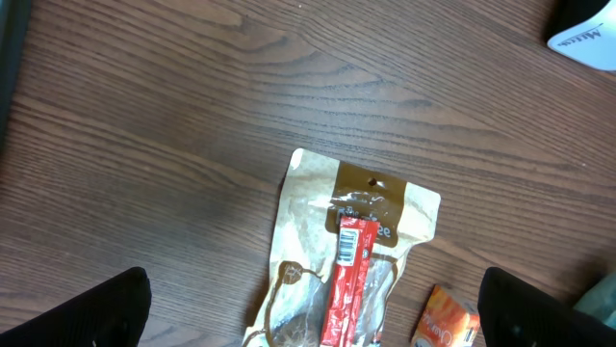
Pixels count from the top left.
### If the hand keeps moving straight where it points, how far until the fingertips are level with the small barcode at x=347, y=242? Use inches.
6

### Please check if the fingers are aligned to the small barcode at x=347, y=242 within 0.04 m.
No

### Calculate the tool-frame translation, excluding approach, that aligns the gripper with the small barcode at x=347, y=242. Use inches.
right 1 and down 4

